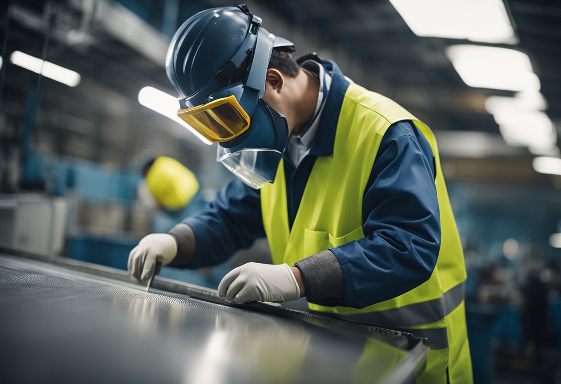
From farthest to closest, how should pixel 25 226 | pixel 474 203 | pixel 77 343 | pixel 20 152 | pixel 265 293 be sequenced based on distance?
pixel 474 203 > pixel 20 152 > pixel 25 226 > pixel 265 293 > pixel 77 343

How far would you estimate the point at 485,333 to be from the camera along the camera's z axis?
2.92 meters

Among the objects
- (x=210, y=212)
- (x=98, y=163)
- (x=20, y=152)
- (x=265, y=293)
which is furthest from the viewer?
(x=98, y=163)

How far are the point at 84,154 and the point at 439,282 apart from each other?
9685 mm

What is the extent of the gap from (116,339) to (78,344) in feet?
0.20

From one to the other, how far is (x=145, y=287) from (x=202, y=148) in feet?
26.3

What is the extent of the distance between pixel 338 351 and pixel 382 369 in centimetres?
11

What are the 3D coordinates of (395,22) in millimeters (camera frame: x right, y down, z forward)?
(1290, -1908, 4504)

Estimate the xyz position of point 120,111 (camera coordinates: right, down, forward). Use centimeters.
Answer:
(-344, -174, 861)

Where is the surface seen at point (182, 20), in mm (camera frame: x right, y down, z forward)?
(-1232, -2160, 5031)

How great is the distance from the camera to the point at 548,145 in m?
7.85

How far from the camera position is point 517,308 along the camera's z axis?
244 inches

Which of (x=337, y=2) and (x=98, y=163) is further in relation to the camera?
(x=98, y=163)

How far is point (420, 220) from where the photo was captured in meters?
0.99

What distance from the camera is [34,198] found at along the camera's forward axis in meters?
3.13

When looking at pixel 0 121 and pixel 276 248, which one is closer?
pixel 276 248

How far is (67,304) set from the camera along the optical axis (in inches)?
34.2

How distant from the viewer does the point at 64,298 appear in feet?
3.02

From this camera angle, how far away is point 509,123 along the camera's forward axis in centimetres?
715

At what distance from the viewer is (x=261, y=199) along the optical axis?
1472mm

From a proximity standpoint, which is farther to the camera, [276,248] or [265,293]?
[276,248]

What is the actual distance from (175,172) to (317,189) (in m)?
2.69

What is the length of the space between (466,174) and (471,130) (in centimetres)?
161
